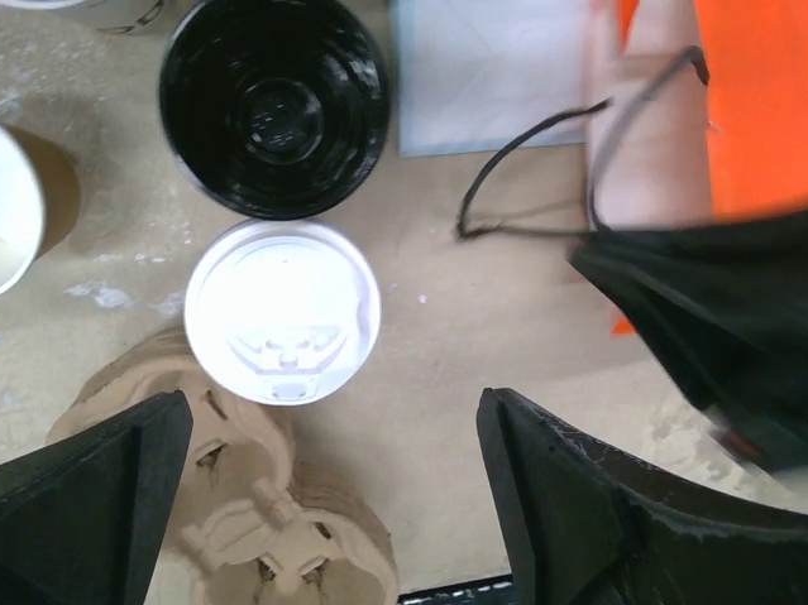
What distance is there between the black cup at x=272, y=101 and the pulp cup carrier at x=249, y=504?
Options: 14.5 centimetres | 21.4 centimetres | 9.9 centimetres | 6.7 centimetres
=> 21.4 centimetres
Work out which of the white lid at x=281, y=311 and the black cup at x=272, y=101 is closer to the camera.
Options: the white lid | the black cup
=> the white lid
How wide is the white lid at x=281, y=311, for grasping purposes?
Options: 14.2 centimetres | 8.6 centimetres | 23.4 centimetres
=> 8.6 centimetres
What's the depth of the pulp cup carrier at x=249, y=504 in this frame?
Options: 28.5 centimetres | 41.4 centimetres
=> 28.5 centimetres
